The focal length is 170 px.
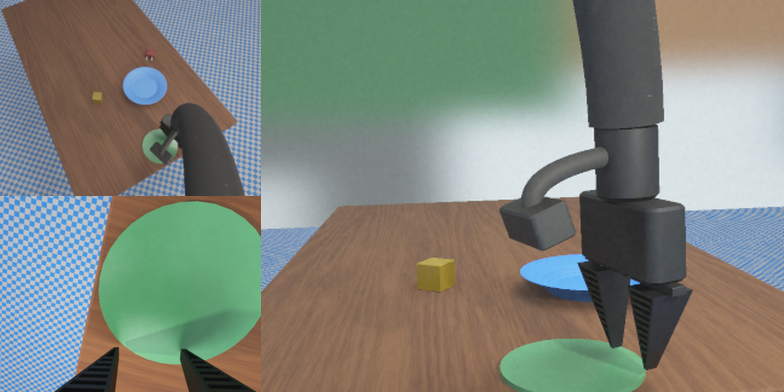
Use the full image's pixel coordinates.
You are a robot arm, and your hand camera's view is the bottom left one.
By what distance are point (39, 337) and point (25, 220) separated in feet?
2.010

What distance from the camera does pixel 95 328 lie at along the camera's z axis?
0.119 metres

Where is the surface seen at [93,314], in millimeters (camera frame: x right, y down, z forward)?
(-25, 14, 115)

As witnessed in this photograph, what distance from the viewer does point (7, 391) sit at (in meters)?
1.102

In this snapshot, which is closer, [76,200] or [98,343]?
[98,343]

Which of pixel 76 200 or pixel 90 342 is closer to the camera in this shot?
pixel 90 342

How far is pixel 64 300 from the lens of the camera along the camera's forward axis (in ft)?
2.892

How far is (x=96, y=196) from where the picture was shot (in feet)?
2.366

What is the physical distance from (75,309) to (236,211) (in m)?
0.886

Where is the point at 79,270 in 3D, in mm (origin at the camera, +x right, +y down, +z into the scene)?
(-250, -114, 828)

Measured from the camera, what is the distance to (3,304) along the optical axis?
89.9 centimetres

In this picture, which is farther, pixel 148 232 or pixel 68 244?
pixel 68 244

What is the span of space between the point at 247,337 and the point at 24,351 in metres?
1.167

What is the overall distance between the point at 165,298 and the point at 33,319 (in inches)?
39.05

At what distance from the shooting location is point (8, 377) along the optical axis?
41.86 inches

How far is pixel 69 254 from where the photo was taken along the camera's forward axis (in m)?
0.804

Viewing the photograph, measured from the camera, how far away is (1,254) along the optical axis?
813 mm

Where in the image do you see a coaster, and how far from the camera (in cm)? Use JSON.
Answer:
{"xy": [182, 282], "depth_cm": 10.2}
